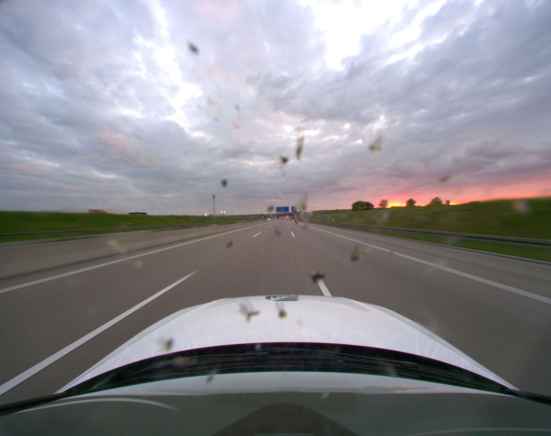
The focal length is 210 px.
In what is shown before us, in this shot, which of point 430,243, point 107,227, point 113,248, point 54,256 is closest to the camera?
point 54,256

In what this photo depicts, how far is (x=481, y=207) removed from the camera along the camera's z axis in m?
14.2

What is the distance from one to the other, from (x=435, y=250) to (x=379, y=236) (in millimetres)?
6507

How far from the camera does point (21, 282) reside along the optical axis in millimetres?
5087

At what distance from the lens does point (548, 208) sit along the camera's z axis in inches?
406

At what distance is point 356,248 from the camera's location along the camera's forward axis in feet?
32.3

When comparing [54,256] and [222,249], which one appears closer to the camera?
[54,256]

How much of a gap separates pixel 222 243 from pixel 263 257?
5822 millimetres

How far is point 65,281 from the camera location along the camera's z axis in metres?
5.21

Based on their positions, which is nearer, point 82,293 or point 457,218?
point 82,293

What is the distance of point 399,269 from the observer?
19.3 feet

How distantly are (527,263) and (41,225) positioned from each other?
42.6 m

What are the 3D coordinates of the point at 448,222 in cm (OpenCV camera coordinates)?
(1222, 39, 1486)

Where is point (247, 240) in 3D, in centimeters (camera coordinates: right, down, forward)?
(-225, 164, 1469)

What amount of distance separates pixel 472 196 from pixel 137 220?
5306 cm

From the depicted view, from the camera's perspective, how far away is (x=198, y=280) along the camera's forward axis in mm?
5084

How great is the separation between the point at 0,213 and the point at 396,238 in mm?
41297

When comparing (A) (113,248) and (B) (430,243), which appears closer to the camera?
(A) (113,248)

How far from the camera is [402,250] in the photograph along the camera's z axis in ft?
30.5

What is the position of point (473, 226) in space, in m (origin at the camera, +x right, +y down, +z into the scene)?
(11.98, 0.60, 12.69)

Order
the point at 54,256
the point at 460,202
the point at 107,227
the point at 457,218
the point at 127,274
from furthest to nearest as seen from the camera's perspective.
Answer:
the point at 107,227
the point at 460,202
the point at 457,218
the point at 54,256
the point at 127,274

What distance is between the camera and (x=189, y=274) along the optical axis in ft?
18.5

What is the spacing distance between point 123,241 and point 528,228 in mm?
19614
